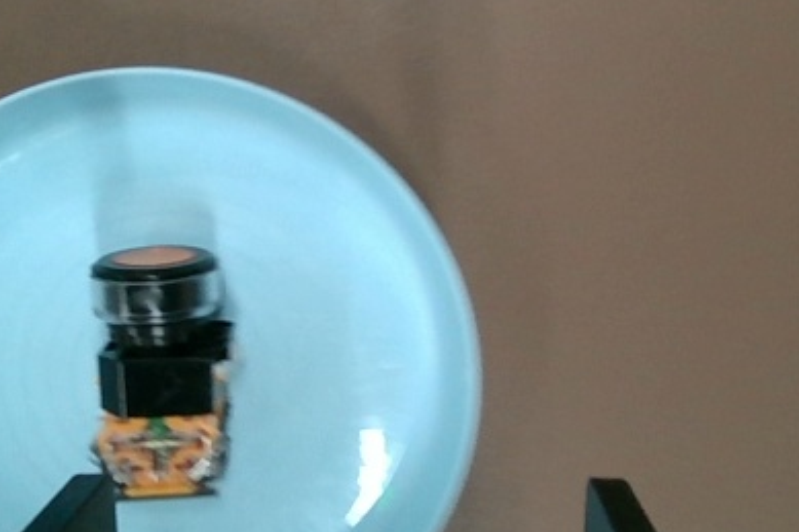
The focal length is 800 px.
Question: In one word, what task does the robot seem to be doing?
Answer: Grasping

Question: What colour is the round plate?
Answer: The plate is light blue.

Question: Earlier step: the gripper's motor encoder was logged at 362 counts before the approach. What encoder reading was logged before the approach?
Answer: 362 counts

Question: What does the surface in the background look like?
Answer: It is a plain brown surface.

Question: Fingertips: closer than 4 centimeters to the orange switch at (159, 372)? True or false?
Answer: False.

